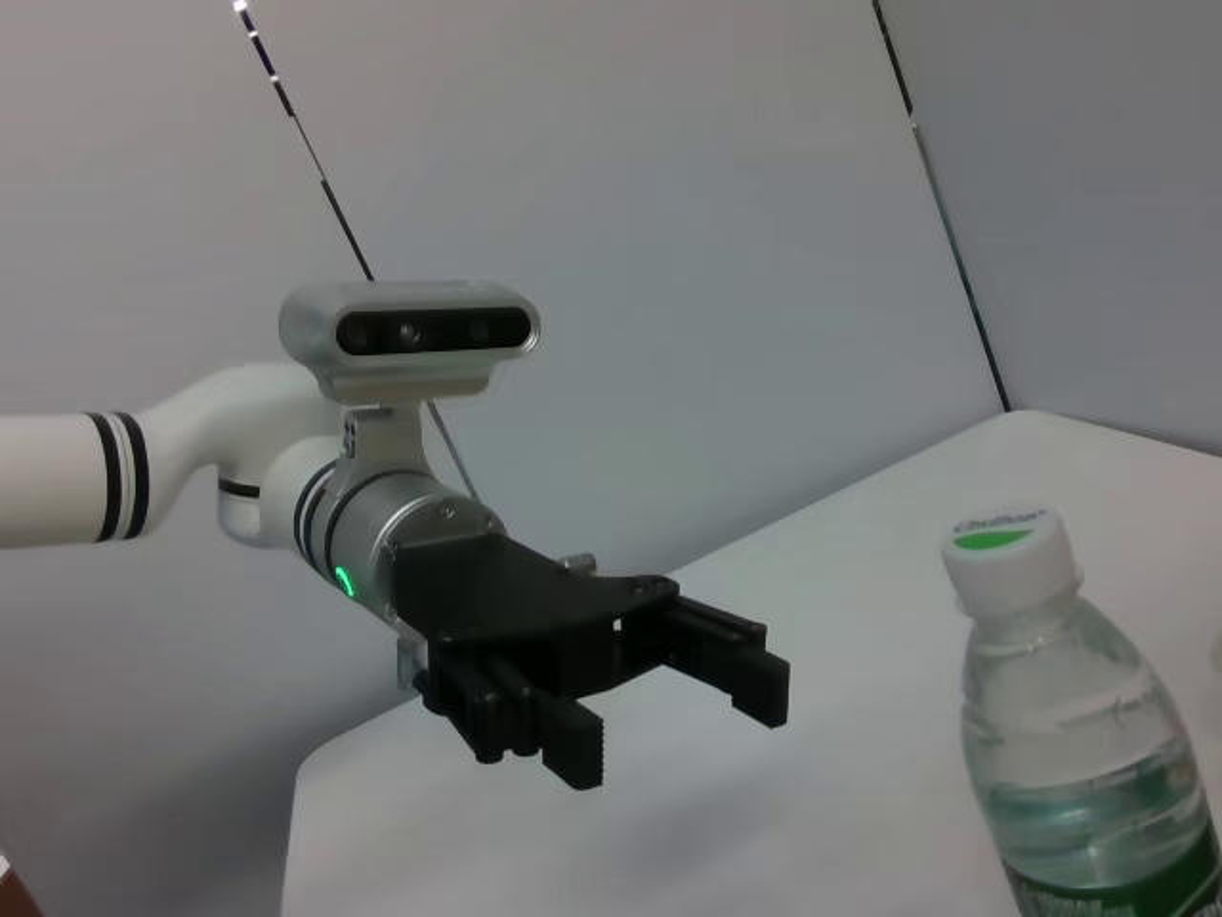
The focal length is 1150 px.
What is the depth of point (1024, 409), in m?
0.896
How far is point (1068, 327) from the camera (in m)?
0.788
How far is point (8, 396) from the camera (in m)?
0.758
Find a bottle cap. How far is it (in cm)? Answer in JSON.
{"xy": [1007, 558], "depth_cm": 30.1}
